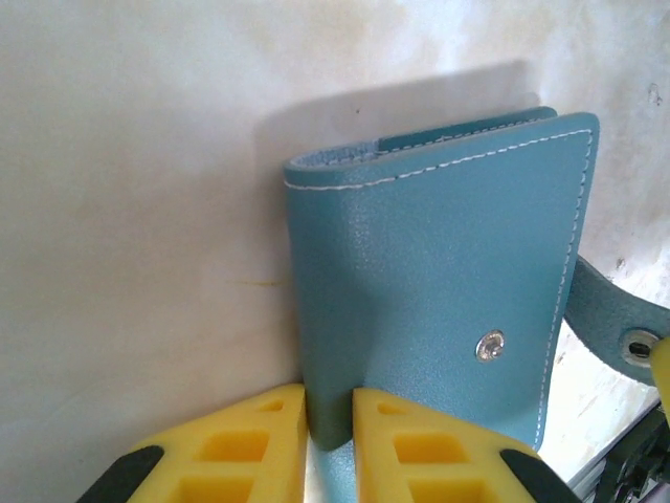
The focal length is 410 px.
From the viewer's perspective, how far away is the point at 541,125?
8.4cm

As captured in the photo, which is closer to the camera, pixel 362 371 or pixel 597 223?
pixel 362 371

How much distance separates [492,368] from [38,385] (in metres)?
0.10

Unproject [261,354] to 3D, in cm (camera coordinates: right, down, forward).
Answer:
(-1.4, 2.0, 8.3)

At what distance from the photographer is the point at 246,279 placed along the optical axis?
0.08m

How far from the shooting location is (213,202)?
0.224 feet

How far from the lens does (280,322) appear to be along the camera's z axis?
0.275 feet

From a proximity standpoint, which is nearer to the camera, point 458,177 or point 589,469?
point 458,177

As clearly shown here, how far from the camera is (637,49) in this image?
0.444 ft

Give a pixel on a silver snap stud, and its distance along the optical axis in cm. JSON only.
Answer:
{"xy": [490, 345], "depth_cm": 10.3}

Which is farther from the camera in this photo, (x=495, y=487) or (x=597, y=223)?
(x=597, y=223)

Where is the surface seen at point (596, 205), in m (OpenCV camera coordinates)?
(0.100, -0.018, 0.153)

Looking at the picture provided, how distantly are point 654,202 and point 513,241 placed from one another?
0.483 feet

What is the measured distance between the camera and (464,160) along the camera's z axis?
0.08 metres

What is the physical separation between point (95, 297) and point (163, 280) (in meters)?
0.01

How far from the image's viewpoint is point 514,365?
0.366ft

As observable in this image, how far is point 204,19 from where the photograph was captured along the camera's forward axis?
0.06 meters

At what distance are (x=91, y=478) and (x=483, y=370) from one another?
0.09 meters

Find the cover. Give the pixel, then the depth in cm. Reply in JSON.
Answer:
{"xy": [440, 261], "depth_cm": 8.3}
